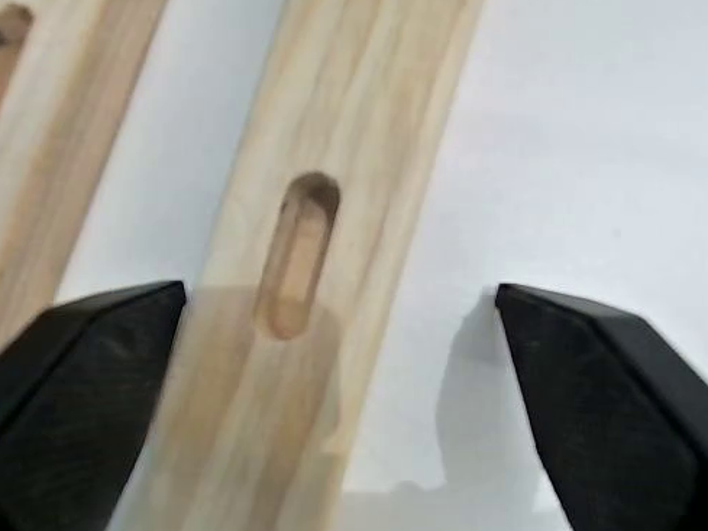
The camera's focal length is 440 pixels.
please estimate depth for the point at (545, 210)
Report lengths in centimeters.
Roughly 10.8 centimeters.
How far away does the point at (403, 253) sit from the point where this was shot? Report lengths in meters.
Roughly 0.091 meters.
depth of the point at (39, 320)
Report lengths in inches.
2.6 inches from the camera.
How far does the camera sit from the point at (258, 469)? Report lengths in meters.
Roughly 0.080 meters from the viewpoint.
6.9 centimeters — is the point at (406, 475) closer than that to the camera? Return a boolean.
False
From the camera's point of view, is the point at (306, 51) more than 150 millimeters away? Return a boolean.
False
